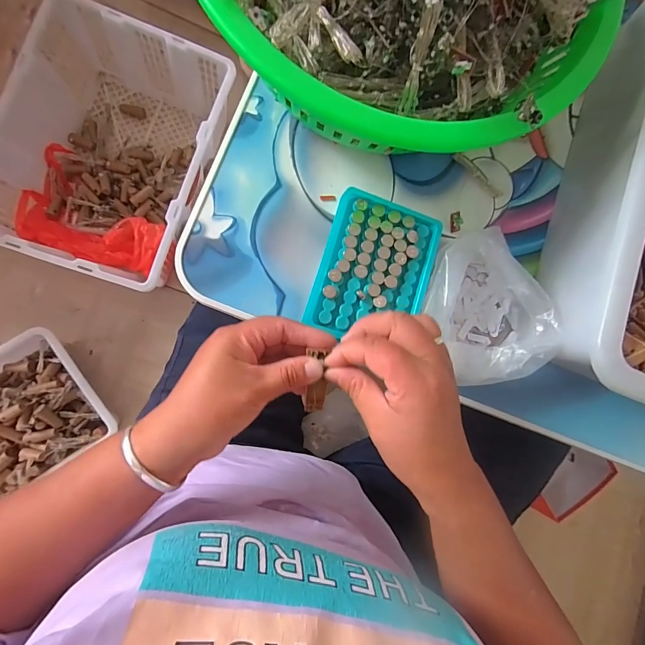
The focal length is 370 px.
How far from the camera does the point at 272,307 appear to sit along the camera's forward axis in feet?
1.086

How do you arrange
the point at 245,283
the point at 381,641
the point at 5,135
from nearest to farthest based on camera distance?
the point at 381,641
the point at 245,283
the point at 5,135

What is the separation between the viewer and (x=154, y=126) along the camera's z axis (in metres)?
0.823

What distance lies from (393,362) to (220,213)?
20.3 cm

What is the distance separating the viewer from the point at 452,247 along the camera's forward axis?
329mm

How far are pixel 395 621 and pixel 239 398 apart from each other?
0.158 metres

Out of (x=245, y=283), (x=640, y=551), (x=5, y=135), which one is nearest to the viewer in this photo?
(x=245, y=283)

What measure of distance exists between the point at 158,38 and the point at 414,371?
80.2cm

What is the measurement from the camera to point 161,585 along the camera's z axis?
0.183 meters

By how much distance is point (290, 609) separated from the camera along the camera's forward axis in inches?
7.67

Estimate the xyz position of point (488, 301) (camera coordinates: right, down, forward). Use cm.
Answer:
(16.5, -2.1, 36.5)

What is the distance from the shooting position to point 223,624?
181 millimetres

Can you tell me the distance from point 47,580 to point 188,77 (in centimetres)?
84.4

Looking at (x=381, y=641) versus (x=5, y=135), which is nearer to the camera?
(x=381, y=641)

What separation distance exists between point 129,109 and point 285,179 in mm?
704

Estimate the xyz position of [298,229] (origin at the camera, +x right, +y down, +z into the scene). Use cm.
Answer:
(-2.2, -8.5, 33.6)

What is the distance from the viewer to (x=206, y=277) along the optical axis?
32.2cm

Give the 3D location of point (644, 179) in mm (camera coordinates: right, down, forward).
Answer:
(225, -100, 258)

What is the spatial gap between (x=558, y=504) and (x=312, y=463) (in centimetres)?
86.7

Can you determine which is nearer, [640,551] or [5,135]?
[5,135]

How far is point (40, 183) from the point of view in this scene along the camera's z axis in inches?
29.23

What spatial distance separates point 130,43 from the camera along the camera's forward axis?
714mm

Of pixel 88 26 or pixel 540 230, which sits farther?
pixel 88 26
